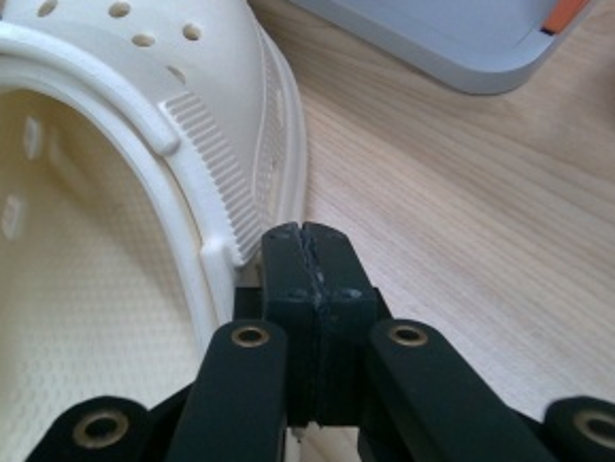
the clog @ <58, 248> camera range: 165 mm
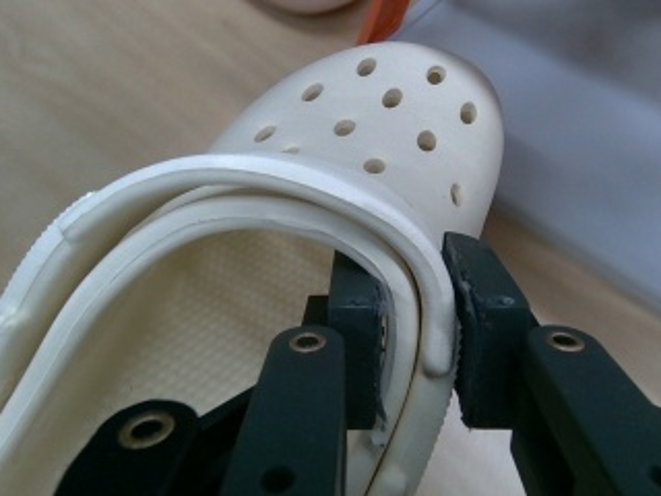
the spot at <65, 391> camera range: 100 mm
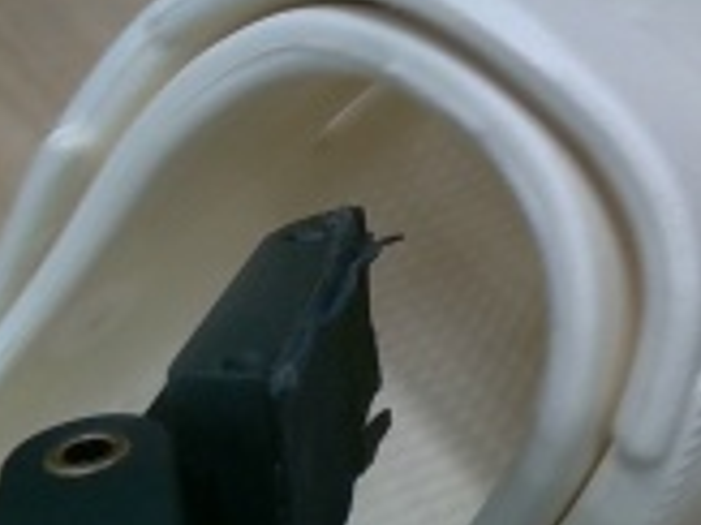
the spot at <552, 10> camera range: 84 mm
